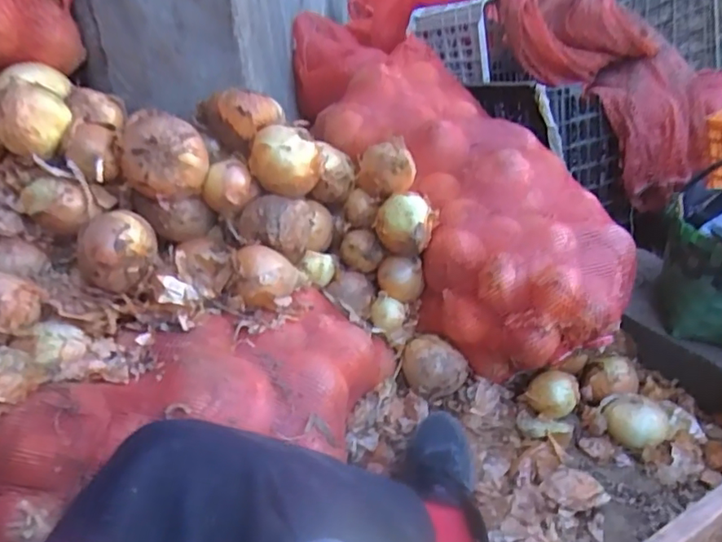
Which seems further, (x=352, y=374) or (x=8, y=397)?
(x=352, y=374)

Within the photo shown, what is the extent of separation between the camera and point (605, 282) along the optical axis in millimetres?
801

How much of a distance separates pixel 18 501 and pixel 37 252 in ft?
1.069

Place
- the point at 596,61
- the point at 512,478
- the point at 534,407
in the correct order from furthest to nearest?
the point at 596,61
the point at 534,407
the point at 512,478

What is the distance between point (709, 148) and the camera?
1110 millimetres

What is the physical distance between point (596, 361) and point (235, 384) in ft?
1.874

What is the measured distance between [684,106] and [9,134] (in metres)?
1.129

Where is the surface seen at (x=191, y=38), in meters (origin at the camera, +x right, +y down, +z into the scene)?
(-0.239, -0.331, 0.891)

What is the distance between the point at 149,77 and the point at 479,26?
2.005 feet

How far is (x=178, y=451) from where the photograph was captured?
1.218ft

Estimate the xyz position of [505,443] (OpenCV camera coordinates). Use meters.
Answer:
(0.215, 0.256, 0.811)

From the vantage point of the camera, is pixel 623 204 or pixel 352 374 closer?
pixel 352 374

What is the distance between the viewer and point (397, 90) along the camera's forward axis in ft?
3.417

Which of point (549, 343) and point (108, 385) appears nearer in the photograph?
point (108, 385)

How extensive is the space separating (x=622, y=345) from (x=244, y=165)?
678 mm

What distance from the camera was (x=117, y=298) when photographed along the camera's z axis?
0.742m

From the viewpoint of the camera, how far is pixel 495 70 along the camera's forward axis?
1.429 metres

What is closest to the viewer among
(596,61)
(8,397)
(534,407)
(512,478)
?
(8,397)

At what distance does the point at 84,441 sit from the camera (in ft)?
1.988

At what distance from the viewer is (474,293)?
2.700ft

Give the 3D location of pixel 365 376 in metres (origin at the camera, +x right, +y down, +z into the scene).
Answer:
(0.009, 0.154, 0.812)

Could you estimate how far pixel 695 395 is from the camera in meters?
0.862

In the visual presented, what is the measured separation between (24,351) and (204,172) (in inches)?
11.94
